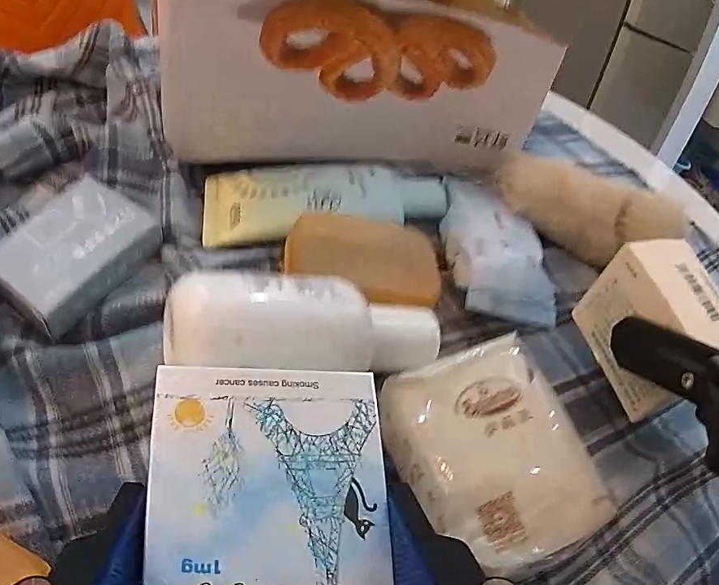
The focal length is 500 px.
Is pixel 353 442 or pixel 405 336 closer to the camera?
pixel 353 442

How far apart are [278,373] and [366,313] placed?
0.141 ft

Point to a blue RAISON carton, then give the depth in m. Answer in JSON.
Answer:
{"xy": [266, 547], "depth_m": 0.093}

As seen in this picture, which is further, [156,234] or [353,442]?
[156,234]

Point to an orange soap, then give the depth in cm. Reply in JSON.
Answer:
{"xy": [364, 257], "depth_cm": 18.7}

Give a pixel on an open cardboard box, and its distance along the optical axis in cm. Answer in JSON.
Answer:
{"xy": [348, 74], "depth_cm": 22.1}

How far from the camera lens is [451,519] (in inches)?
5.15

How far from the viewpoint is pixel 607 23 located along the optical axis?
1.268 m

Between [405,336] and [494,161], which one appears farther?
[494,161]

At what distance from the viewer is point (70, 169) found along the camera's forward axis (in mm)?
220

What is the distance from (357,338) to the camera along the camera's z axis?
148mm

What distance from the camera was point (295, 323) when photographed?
0.139 metres

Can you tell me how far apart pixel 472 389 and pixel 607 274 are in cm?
6.8

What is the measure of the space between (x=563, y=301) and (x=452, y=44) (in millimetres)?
133

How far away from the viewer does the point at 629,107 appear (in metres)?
1.494

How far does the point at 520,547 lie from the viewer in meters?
0.125

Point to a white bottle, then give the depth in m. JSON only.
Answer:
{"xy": [291, 323], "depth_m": 0.138}

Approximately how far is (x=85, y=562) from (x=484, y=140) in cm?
27.4

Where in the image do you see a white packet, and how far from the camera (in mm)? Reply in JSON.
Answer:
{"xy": [494, 449], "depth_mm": 143}

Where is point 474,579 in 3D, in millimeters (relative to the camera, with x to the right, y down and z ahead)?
(23, 50, 78)

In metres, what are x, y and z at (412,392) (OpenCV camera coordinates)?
(0.017, 0.031, 0.156)

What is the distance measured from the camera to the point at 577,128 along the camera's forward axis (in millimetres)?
395

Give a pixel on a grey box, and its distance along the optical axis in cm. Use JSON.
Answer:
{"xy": [71, 253], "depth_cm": 16.4}
